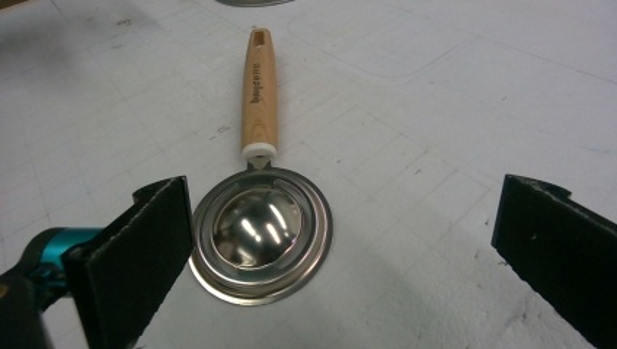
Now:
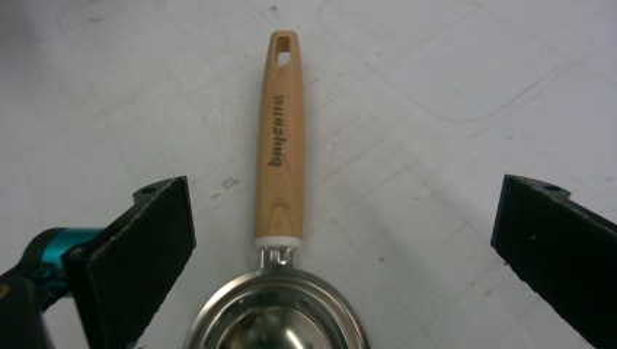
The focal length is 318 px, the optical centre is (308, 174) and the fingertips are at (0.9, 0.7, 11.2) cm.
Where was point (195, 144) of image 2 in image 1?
[196, 110]
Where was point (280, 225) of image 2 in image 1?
[259, 136]
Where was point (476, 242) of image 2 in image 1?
[408, 143]
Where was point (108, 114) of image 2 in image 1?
[128, 99]
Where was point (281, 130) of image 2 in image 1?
[259, 82]
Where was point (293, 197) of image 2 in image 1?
[268, 120]
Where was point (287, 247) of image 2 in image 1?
[265, 157]
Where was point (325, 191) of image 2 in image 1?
[295, 126]
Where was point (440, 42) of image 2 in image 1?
[378, 34]
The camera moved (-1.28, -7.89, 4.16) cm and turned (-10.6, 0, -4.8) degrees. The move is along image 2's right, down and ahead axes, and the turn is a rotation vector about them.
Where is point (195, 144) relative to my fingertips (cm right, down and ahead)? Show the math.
In image 1: (196, 110)
Lens distortion: small
Corrected for the turn = (196, 110) rotated by (10.6, 0, 4.8) degrees = (198, 36)
Shift in y = 36 − 144 = -108 px
Pixels from centre = 36 − 174 = -138 px
Depth = (focal length × move down − pixels from centre × move ahead) / shift = (318 × (-7.89) − (-138) × 4.16) / (-108) = (-2509.02 − (-574.08)) / (-108) = -1934.94 / (-108) = 17.9 cm
Right of the camera = (x − centre x) × depth / focal length = (195 − 308) × 17.9 / 318 = -6.4 cm
Down from the camera = (y − centre y) × depth / focal length = (144 − 174) × 17.9 / 318 = -1.7 cm
Offset = (right, down, depth) − fingertips = (-6.4, -1.7, 17.9) − (0.9, 0.7, 11.2) = (-7.3, -2.4, 6.7) cm
If I closed now, would that point be between the fingertips? no
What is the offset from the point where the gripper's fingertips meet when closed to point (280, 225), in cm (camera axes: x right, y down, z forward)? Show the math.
In image 1: (259, 136)
Lens distortion: small
Corrected for the turn = (259, 136) rotated by (10.6, 0, 4.8) degrees = (263, 70)
Shift in y = 70 − 225 = -155 px
Pixels from centre = 70 − 174 = -104 px
Depth = (focal length × move down − pixels from centre × move ahead) / shift = (318 × (-7.89) − (-104) × 4.16) / (-155) = (-2509.02 − (-432.64)) / (-155) = -2076.38 / (-155) = 13.4 cm
Right of the camera = (x − centre x) × depth / focal length = (280 − 308) × 13.4 / 318 = -1.2 cm
Down from the camera = (y − centre y) × depth / focal length = (225 − 174) × 13.4 / 318 = 2.1 cm
Offset = (right, down, depth) − fingertips = (-1.2, 2.1, 13.4) − (0.9, 0.7, 11.2) = (-2.1, 1.4, 2.2) cm
If I closed now, would that point be between the fingertips? no
